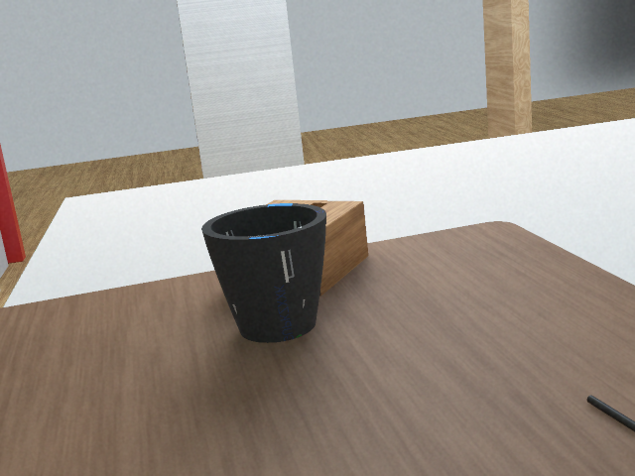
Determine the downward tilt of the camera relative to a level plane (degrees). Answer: 17
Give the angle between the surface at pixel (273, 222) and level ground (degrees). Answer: 81
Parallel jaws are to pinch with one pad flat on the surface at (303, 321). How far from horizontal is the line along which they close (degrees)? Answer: 14
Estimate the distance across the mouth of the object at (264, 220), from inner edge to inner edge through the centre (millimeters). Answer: 56
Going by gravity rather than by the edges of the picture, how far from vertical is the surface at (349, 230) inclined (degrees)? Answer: 0
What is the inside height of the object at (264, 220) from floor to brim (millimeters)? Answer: 57
